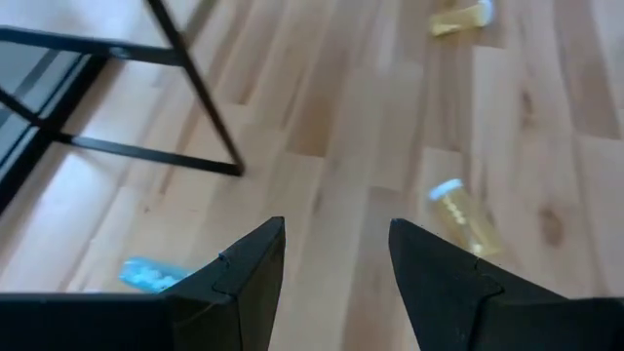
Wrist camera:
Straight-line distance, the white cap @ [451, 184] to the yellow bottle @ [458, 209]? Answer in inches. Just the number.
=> 1.0
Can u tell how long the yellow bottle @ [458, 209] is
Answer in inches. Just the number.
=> 2.6
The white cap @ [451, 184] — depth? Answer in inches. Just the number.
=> 9.8
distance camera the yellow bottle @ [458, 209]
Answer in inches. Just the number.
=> 10.3
